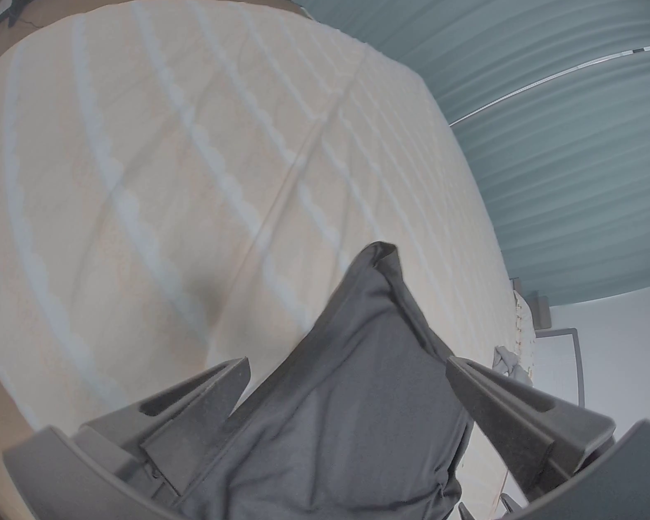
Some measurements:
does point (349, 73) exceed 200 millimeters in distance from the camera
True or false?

True.

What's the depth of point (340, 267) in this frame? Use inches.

9 inches.

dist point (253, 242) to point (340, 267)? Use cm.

9 centimeters.

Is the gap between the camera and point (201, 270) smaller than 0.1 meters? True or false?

False.

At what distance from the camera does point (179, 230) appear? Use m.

0.13 meters.

